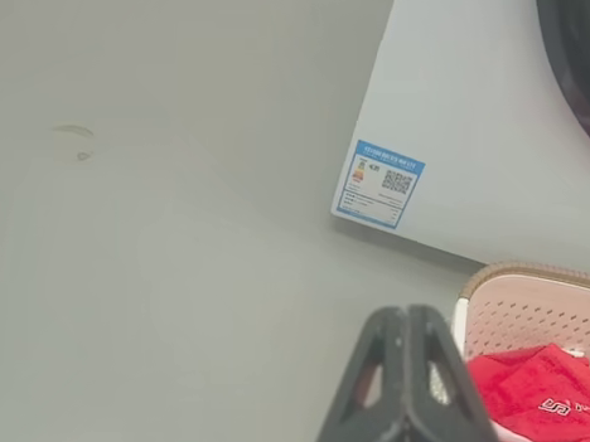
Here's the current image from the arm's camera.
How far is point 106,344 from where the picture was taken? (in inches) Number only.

23.2

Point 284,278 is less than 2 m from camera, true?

yes

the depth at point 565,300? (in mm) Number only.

541

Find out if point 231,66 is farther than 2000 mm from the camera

no

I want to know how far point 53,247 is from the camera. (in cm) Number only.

64.7

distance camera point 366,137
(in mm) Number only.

590

